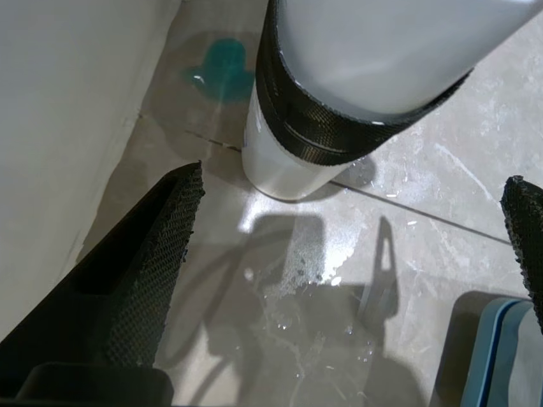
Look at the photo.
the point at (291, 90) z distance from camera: 12 cm
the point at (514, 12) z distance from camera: 6 cm
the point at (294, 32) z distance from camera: 11 cm
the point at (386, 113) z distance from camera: 11 cm
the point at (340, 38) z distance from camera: 9 cm
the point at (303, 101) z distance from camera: 12 cm
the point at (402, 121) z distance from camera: 12 cm
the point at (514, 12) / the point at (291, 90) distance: 7 cm
